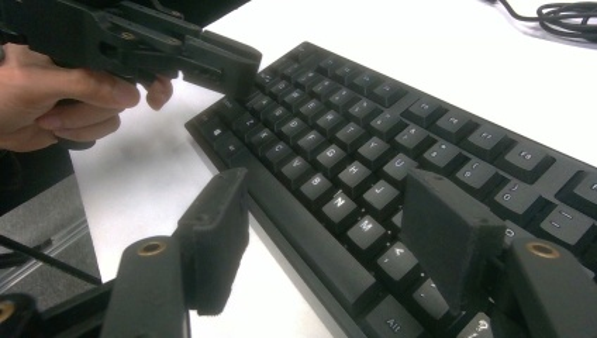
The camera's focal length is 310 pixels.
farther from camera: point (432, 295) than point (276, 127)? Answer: No
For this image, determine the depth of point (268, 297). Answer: 15.4 cm
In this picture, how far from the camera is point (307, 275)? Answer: 14.1 cm
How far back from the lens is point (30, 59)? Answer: 17.2 cm
